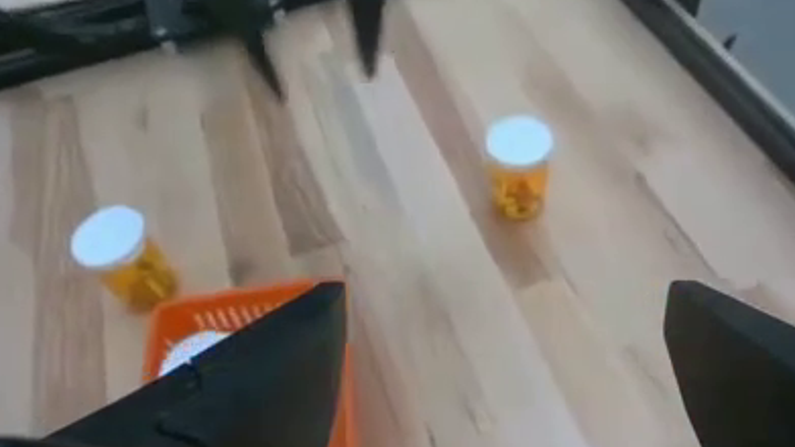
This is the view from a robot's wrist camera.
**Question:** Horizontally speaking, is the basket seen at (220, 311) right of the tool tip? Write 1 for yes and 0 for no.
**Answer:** 0

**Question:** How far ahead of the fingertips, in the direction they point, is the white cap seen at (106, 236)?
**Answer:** 10.8 inches.

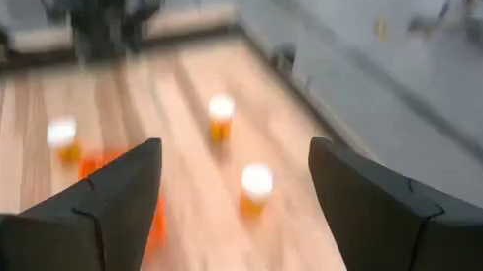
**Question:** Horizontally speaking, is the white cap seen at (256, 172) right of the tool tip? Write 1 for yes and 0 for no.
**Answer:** 1

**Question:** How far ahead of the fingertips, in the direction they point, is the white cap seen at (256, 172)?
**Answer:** 11.7 inches.

